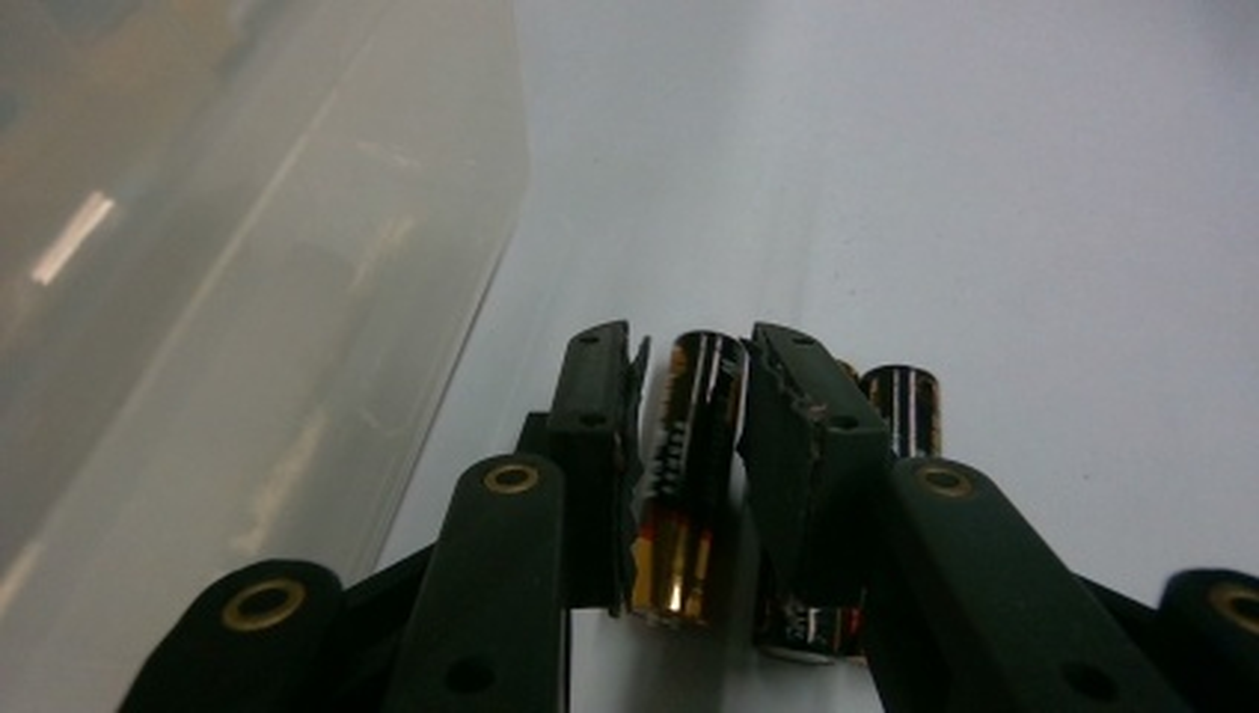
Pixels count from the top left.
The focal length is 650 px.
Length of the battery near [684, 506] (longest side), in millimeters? 45 millimeters.
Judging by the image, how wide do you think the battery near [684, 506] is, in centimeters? 1.2 centimeters.
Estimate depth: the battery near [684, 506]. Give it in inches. 3.7 inches.
